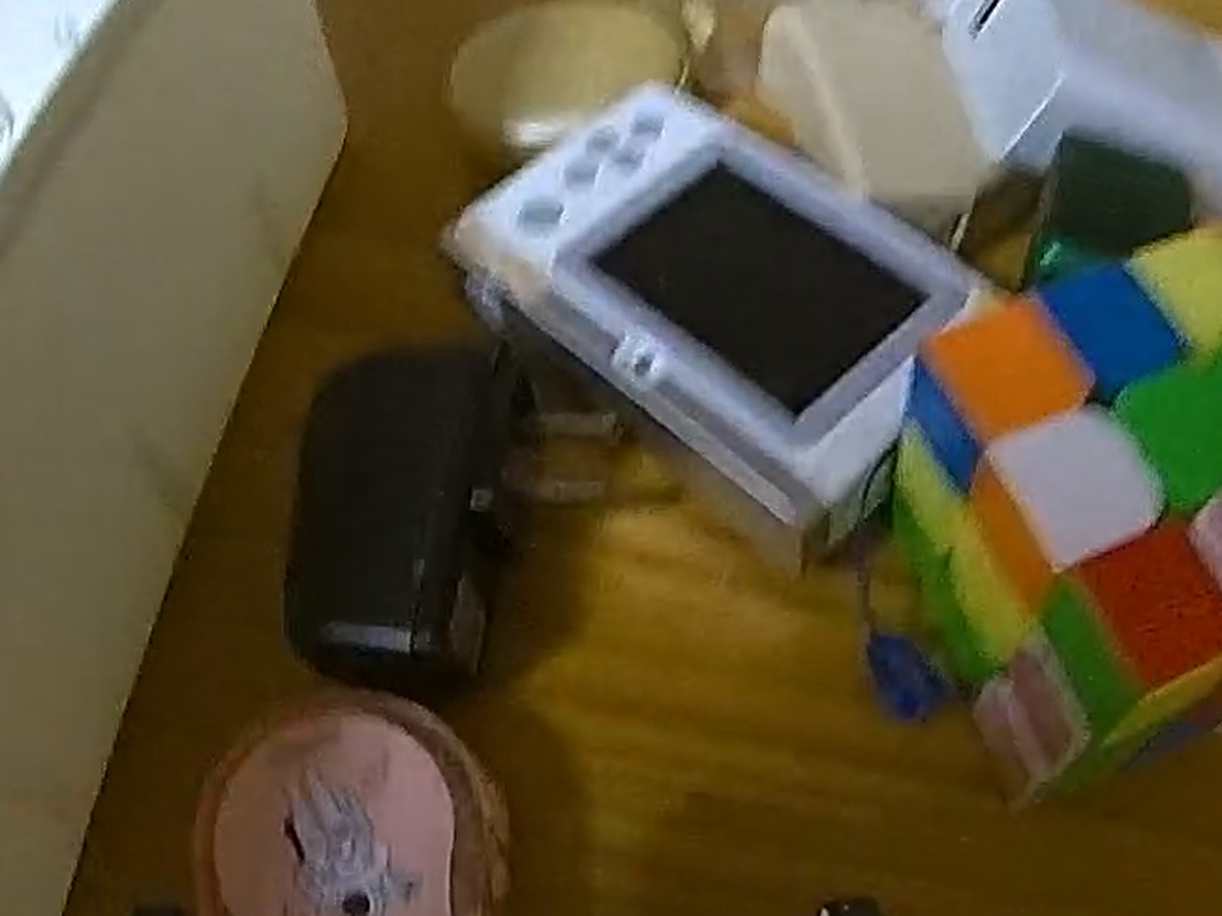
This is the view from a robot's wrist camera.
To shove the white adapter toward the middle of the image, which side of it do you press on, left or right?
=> Right
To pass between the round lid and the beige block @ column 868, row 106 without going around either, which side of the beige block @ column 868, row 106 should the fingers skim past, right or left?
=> Left
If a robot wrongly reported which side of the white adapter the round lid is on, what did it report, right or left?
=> Right
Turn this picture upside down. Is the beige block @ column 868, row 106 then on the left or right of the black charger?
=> Left
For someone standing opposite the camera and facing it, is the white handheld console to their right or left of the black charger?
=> Left
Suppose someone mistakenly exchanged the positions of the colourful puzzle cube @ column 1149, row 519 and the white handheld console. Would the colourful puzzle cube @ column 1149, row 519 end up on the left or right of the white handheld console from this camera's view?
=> Left
